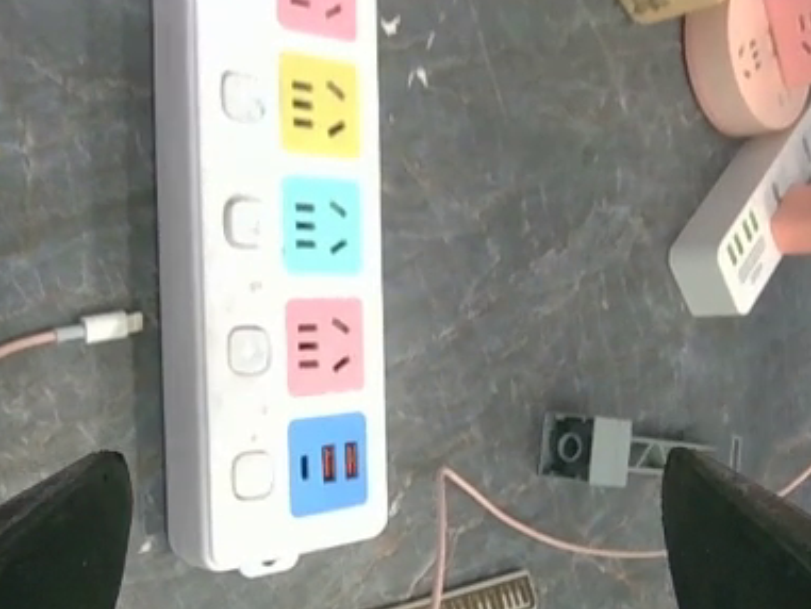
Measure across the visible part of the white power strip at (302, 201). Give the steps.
Physical span: about 8.0 cm
Edge pixels: (161, 205), (380, 200)
Apparent span = sqrt((380 - 161)^2 + (205 - 200)^2) = 219 px
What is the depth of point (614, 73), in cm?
48.2
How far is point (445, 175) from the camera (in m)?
0.403
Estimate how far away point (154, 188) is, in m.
0.314
